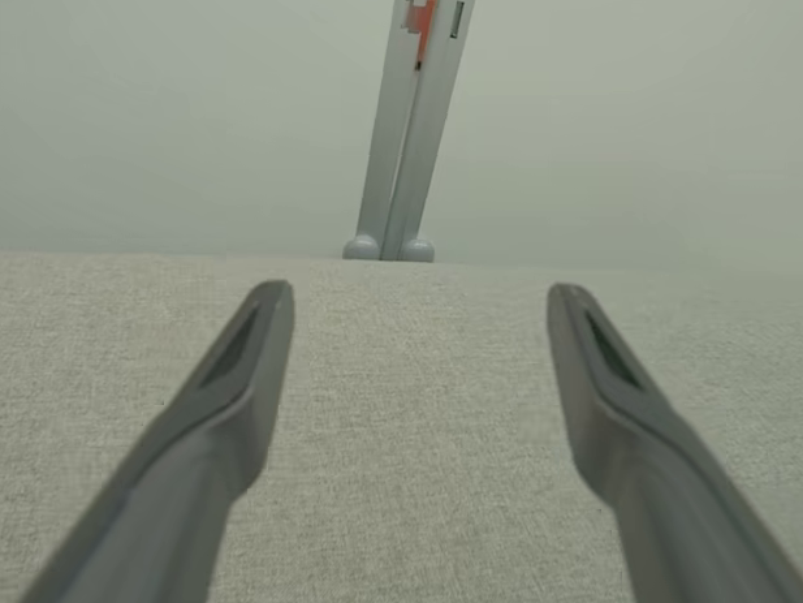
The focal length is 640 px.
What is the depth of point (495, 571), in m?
0.215
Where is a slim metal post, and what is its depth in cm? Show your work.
Pixel: (430, 87)
Edges: (388, 32), (464, 46)
Size in the image = sqrt((464 - 388)**2 + (46 - 32)**2) = 77 px
Actual size ~ 7.8 cm
Distance from the camera = focal length * actual size / size in the image = 640 * 7.8 / 77 = 64.8 cm
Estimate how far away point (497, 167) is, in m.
0.721
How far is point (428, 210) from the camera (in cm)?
72.9
